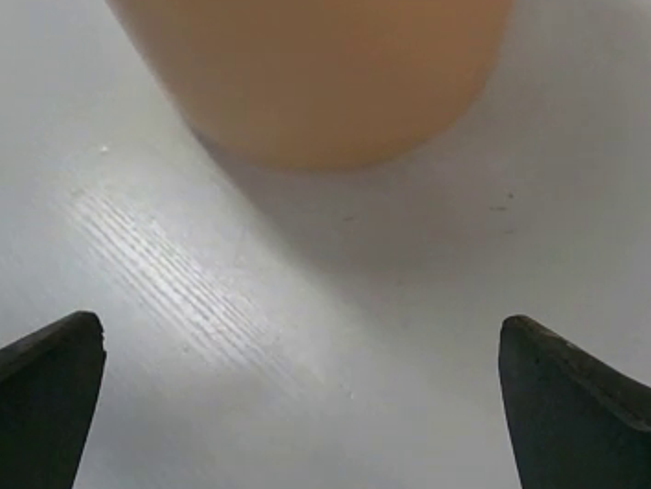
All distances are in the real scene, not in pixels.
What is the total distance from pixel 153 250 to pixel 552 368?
0.314m

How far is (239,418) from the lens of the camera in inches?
14.25

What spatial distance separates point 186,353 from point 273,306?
0.168 ft

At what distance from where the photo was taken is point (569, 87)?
16.32 inches

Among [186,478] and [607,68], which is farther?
[607,68]

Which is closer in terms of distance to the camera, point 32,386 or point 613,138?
point 32,386

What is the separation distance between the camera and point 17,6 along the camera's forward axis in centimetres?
47.2

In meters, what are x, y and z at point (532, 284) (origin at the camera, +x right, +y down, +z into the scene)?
(0.107, 0.020, 0.374)

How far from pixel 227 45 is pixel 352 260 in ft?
0.478

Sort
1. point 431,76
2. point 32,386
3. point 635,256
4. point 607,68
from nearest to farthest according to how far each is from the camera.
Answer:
point 32,386, point 431,76, point 635,256, point 607,68

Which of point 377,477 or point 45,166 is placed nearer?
point 377,477

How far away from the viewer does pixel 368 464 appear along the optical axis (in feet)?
1.142

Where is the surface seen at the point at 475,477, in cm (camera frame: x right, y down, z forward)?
(7.1, 11.0, 34.2)

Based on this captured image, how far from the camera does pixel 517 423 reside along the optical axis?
0.136m

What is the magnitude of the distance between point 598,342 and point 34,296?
0.981 feet

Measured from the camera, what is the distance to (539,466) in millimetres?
122

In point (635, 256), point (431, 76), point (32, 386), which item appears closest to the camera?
point (32, 386)

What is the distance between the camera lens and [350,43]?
28.5 centimetres

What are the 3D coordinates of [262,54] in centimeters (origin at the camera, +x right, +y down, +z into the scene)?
(-2.5, -7.5, 28.4)

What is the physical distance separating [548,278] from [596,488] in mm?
288

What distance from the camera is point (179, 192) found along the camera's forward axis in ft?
1.348

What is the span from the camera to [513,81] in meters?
0.419

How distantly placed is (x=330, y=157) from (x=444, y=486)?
17.4cm
